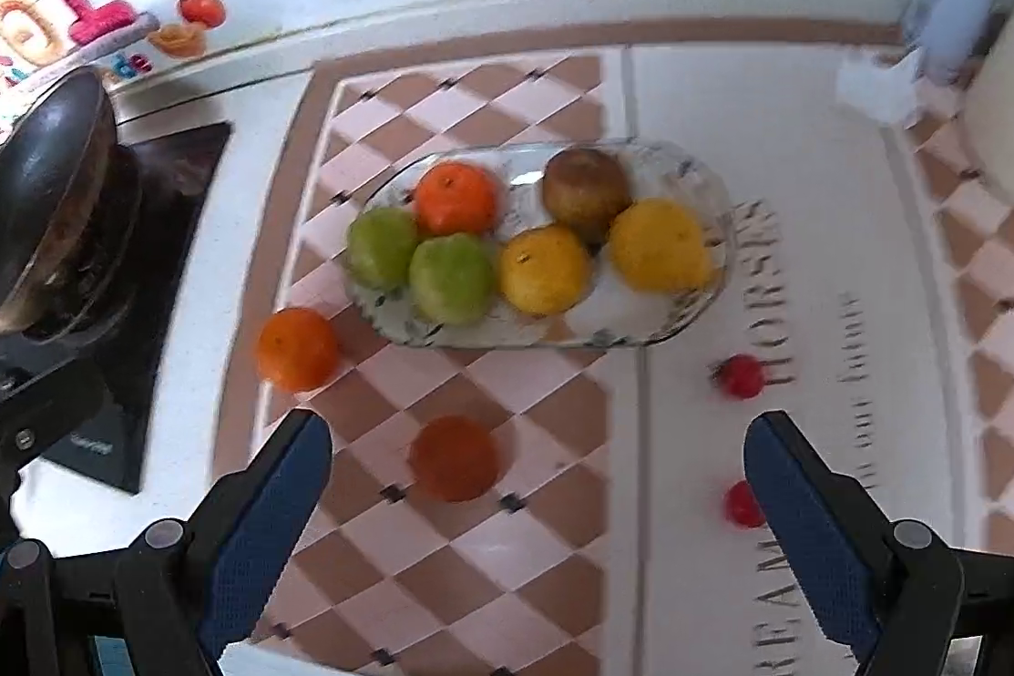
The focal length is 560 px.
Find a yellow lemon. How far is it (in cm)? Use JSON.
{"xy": [547, 261], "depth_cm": 34.0}
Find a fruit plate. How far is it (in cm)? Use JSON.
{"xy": [612, 315], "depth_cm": 37.1}
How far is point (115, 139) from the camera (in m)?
0.410
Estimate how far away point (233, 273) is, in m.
0.457
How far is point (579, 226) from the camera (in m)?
0.365
